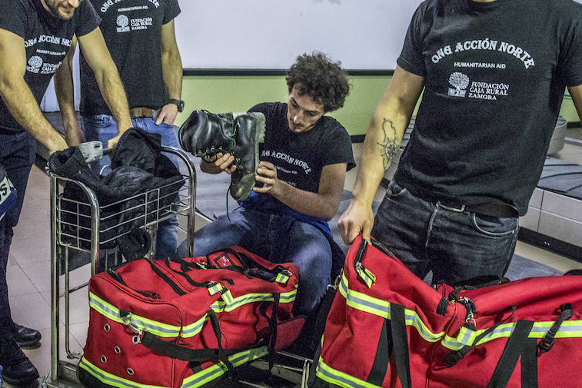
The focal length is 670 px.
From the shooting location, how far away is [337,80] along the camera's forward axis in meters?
2.39

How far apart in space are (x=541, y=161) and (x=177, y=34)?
5.08m

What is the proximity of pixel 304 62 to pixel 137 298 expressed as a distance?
41.9 inches

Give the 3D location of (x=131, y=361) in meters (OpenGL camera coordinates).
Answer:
(-0.44, -0.46, -1.85)

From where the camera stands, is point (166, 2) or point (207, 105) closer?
point (166, 2)

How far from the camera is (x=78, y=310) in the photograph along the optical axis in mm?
3144

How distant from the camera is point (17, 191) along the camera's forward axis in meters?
2.55

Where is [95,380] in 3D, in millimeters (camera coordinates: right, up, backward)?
(-568, -540, -1933)

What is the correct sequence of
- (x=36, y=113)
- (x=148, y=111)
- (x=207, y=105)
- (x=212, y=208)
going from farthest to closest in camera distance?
(x=207, y=105) > (x=212, y=208) > (x=148, y=111) > (x=36, y=113)

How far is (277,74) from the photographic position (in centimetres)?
714

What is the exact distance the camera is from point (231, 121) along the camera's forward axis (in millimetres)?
1988

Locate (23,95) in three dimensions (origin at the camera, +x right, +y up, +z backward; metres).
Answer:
(-0.89, 0.33, -2.15)

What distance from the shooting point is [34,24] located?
2.24m

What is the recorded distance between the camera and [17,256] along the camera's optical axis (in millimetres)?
3742

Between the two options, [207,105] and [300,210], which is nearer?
[300,210]

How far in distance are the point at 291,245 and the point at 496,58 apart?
1.00m

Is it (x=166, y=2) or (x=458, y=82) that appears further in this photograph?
(x=166, y=2)

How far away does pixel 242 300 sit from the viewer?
2004 mm

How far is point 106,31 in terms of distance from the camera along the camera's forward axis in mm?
2884

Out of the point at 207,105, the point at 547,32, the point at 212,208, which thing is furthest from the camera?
the point at 207,105

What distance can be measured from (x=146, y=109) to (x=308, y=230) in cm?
107

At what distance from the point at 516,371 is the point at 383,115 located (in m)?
0.80

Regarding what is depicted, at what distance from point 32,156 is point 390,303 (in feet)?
5.27
